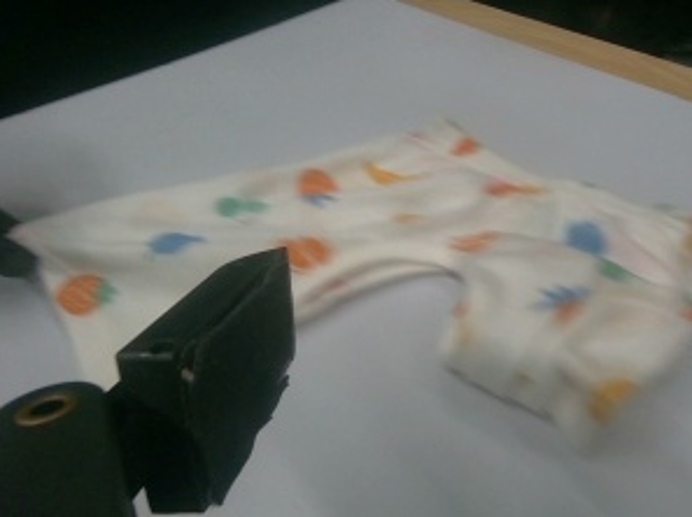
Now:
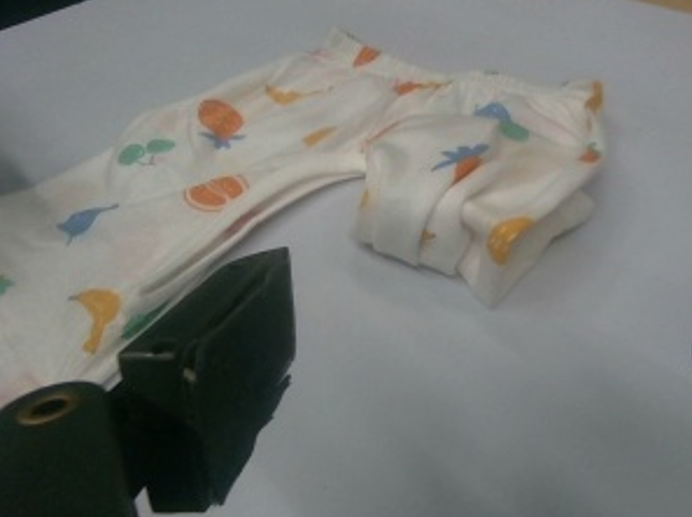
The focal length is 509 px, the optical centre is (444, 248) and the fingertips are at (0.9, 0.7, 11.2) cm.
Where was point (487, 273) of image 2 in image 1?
[581, 425]
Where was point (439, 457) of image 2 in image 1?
out of view
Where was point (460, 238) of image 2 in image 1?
[556, 385]
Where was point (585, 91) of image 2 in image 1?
[684, 223]
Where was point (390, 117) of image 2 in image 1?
[482, 217]
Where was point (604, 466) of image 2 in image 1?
out of view
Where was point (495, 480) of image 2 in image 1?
out of view
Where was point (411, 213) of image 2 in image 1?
[506, 352]
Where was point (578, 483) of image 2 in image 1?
out of view
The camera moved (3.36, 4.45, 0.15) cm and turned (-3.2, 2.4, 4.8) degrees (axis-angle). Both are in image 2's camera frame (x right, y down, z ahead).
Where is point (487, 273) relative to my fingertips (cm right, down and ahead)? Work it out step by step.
In image 1: (581, 425)
Lens distortion: small
Corrected for the turn = (581, 425) rotated by (3.2, -2.4, -4.8) degrees = (569, 381)
Shift in y = 381 - 273 = 108 px
Pixels from centre = 381 - 248 = 133 px
Depth = (focal length × move down - pixels from centre × move ahead) / shift = (509 × 4.45 - 133 × 0.15) / 108 = (2265.05 - 19.95) / 108 = 2245.1 / 108 = 20.8 cm
Right of the camera = (x - centre x) × depth / focal length = (487 - 444) × 20.8 / 509 = 1.8 cm
Down from the camera = (y - centre y) × depth / focal length = (273 - 248) × 20.8 / 509 = 1.0 cm
Offset = (right, down, depth) - fingertips = (1.8, 1.0, 20.8) - (0.9, 0.7, 11.2) = (0.9, 0.3, 9.6) cm
Would closing now pinch that exact spot? no
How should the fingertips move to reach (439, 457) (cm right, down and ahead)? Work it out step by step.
In image 1: out of view, so can't triangulate
Estimated depth ≈ 17.0 cm
Right of the camera = (x - centre x) × depth / focal length = (439 - 444) × 17.0 / 509 = -0.2 cm
Down from the camera = (y - centre y) × depth / focal length = (457 - 248) × 17.0 / 509 = 7.0 cm
Offset = (right, down, depth) - fingertips = (-0.2, 7.0, 17.0) - (0.9, 0.7, 11.2) = (-1.1, 6.3, 5.8) cm
Would closing now pinch that exact spot? no
